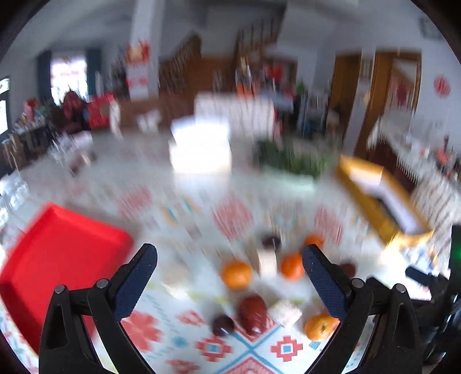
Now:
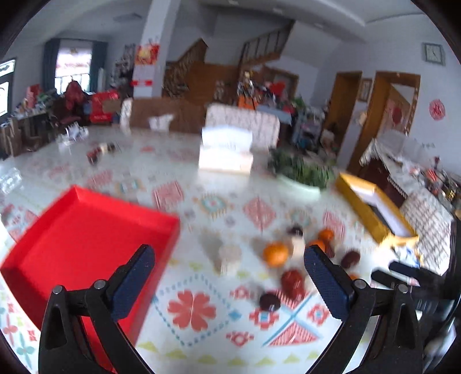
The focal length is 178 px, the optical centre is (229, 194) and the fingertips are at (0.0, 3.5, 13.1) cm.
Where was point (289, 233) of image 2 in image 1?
[262, 243]
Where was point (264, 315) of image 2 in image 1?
[215, 345]
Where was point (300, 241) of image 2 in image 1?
[271, 254]
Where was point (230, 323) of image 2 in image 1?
[176, 350]
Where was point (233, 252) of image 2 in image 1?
[189, 268]
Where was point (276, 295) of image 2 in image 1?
[233, 323]
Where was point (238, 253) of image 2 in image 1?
[194, 270]
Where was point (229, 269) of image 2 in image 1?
[181, 289]
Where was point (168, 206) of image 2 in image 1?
[133, 216]
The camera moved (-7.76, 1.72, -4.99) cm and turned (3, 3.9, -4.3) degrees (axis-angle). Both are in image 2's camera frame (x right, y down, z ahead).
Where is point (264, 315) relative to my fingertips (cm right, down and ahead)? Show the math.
Same point in image 1: (215, 345)
Lens distortion: too large to triangulate
Estimated depth: about 17.4 cm
Right of the camera: about 4.2 cm
Down from the camera: about 14.6 cm
From the fingertips = (right, down, depth) - fingertips = (4.2, 14.6, 17.4) - (0.0, 3.5, 13.1) = (4.2, 11.1, 4.3) cm
Would the fingertips close on that exact spot? no
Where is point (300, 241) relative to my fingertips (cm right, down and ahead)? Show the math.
Same point in image 1: (271, 254)
Lens distortion: too large to triangulate
Estimated depth: about 24.7 cm
Right of the camera: about 10.7 cm
Down from the camera: about 7.2 cm
From the fingertips = (right, down, depth) - fingertips = (10.7, 7.2, 24.7) - (0.0, 3.5, 13.1) = (10.7, 3.7, 11.6) cm
Would the fingertips close on that exact spot? no
